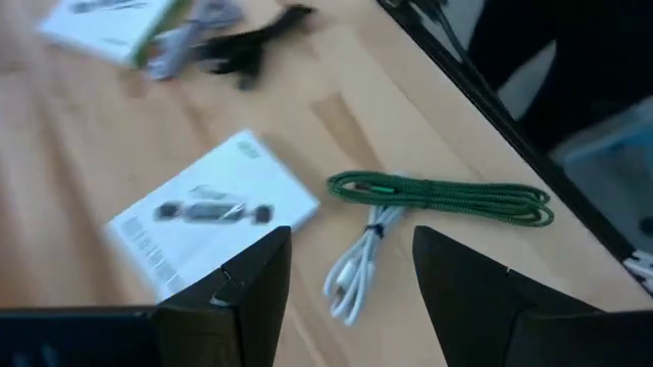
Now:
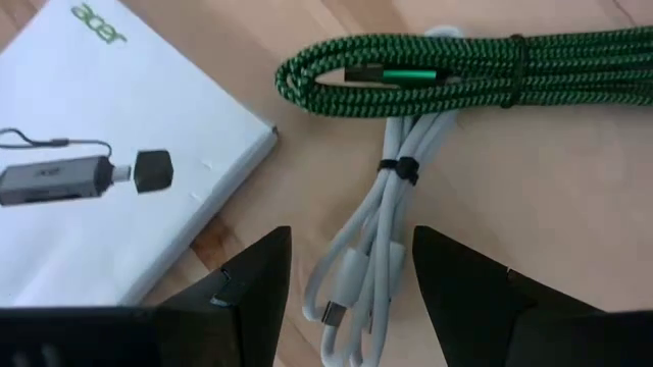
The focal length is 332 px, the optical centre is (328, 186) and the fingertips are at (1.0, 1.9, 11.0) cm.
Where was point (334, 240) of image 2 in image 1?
[340, 258]
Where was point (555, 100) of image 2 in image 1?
[445, 208]
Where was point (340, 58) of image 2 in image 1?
[354, 178]
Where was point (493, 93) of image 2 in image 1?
[417, 201]
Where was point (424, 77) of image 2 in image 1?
[389, 191]
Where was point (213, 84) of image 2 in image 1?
[296, 181]
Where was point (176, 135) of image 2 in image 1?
[276, 200]
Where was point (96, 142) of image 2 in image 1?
[239, 197]
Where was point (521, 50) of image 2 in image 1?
[429, 185]
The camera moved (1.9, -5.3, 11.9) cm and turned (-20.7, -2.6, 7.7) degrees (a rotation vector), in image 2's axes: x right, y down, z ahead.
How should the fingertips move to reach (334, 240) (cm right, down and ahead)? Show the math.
Match in image 1: (340, 258)
Lens distortion: small
Corrected for the turn = (340, 258) rotated by (20.7, 2.6, -7.7) degrees = (356, 134)
Disparity in y = 134 - 240 = -106 px
Pixels from centre = 134 - 186 = -52 px
Depth = (focal length * move down - pixels from centre * move ahead) / disparity = (332 * (-5.3) - (-52) * 11.9) / (-106) = (-1759.6 - (-618.8)) / (-106) = -1140.8 / (-106) = 10.8 cm
Right of the camera = (x - centre x) * depth / focal length = (334 - 328) * 10.8 / 332 = 0.2 cm
Down from the camera = (y - centre y) * depth / focal length = (240 - 186) * 10.8 / 332 = 1.8 cm
From the fingertips = (right, down, depth) - fingertips = (0.2, 1.8, 10.8) - (1.0, 1.9, 11.0) = (-0.8, -0.1, -0.2) cm
Between the fingers? yes
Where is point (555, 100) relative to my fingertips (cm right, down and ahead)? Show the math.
Match in image 1: (445, 208)
Lens distortion: small
Corrected for the turn = (445, 208) rotated by (20.7, 2.6, -7.7) degrees = (463, 66)
Disparity in x = 463 - 555 = -92 px
Pixels from centre = 463 - 328 = 135 px
Depth = (focal length * move right - pixels from centre * move ahead) / disparity = (332 * 1.9 - 135 * 11.9) / (-92) = (630.8 - 1606.5) / (-92) = -975.7 / (-92) = 10.6 cm
Right of the camera = (x - centre x) * depth / focal length = (555 - 328) * 10.6 / 332 = 7.2 cm
Down from the camera = (y - centre y) * depth / focal length = (100 - 186) * 10.6 / 332 = -2.7 cm
From the fingertips = (right, down, depth) - fingertips = (7.2, -2.7, 10.6) - (1.0, 1.9, 11.0) = (6.2, -4.6, -0.4) cm
Between the fingers? no
